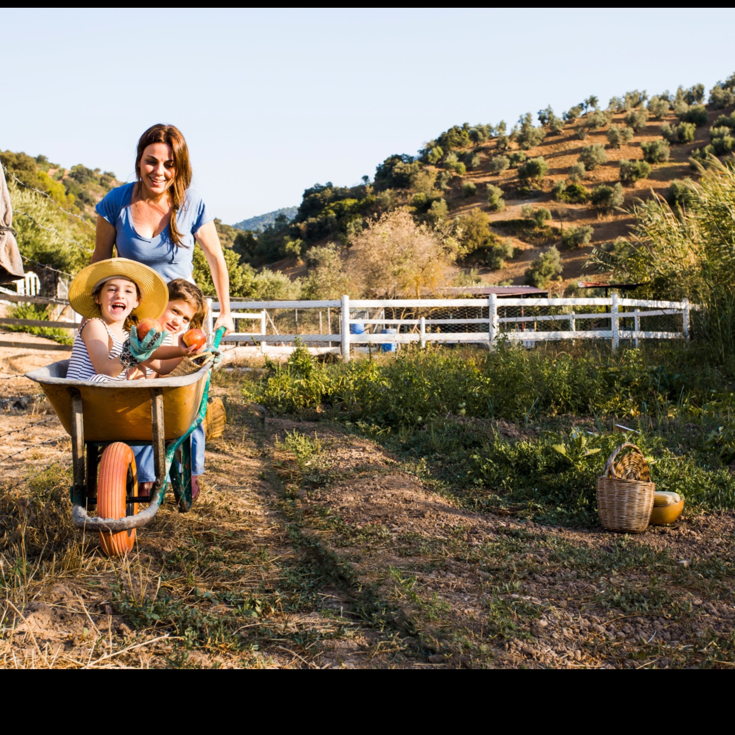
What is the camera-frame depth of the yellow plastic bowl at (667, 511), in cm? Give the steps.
Opposite edges: (651, 515), (682, 510)
Physical size parallel to the image plane ≈ 16.1 cm
Size in the image = √((682 - 651)² + (515 - 510)²) = 31 px
Focal length ≈ 670 px
Depth = focal length · physical size / size in the image = 670 · 16.1 / 31 = 348.0 cm
